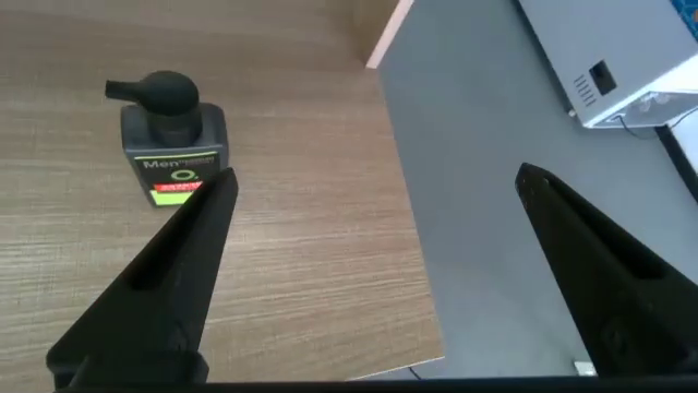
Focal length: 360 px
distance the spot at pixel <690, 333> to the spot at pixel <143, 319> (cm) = 9.9
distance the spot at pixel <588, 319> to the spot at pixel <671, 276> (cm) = 2.0
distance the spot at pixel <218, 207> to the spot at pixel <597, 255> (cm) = 9.9
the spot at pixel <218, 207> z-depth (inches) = 4.1
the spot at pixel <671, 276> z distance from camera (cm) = 7.3
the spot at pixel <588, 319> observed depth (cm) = 8.5
